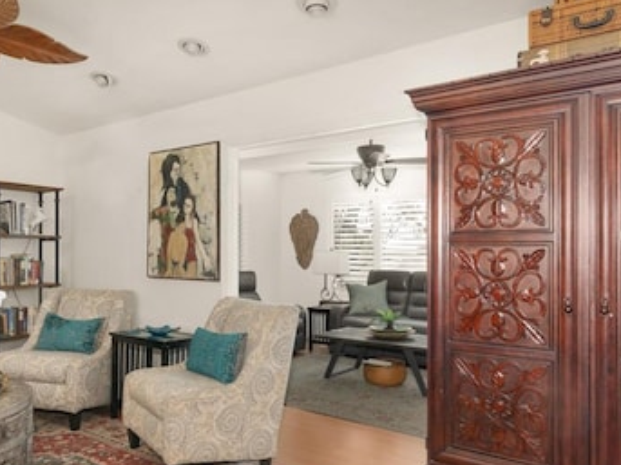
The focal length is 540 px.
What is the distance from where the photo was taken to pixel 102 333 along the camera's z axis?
4.10m

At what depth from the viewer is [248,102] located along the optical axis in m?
4.06

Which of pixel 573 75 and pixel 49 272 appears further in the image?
pixel 49 272

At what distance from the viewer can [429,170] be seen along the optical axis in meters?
2.49

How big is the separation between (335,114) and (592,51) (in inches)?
64.6

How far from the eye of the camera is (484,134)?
2.39m

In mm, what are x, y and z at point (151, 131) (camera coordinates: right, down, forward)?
(-1419, -897, 4609)

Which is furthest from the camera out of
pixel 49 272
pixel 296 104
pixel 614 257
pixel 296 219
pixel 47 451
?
pixel 296 219

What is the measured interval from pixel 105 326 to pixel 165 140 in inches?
64.9

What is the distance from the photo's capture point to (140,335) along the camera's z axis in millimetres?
3929

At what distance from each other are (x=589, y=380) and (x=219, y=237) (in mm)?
2755

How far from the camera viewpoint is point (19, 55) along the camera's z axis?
2.53m

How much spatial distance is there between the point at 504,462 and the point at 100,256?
392 cm

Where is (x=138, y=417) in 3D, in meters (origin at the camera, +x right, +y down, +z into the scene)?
(-1.06, 1.13, 3.16)

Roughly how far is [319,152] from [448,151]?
158 inches

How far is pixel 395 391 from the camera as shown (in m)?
5.03

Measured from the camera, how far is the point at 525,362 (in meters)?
2.28

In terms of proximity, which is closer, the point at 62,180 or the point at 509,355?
the point at 509,355

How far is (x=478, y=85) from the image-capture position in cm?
235

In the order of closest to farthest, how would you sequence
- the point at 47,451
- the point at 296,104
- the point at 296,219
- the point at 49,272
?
the point at 47,451, the point at 296,104, the point at 49,272, the point at 296,219

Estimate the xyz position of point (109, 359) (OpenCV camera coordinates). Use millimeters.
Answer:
(-1563, 982, 3983)

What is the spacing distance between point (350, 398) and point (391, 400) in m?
0.35
